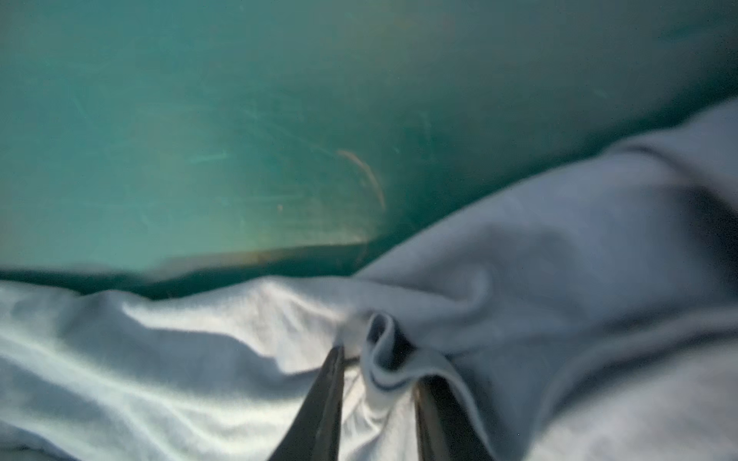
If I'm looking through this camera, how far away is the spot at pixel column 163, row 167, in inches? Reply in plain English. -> Relative to the camera, the spot at pixel column 163, row 167 sits at a depth of 4.0 inches.
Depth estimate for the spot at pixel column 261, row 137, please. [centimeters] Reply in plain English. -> The estimated depth of the spot at pixel column 261, row 137 from the camera is 9.1 centimeters.
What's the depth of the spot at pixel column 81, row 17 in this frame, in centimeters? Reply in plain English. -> The spot at pixel column 81, row 17 appears at a camera distance of 9.2 centimeters.
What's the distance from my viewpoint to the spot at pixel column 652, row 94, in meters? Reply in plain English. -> The camera sees the spot at pixel column 652, row 94 at a depth of 0.066 meters.
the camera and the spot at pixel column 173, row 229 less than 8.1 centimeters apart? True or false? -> false
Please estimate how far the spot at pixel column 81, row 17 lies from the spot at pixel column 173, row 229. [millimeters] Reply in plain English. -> A string stretched from the spot at pixel column 81, row 17 to the spot at pixel column 173, row 229 would measure 76 millimeters.
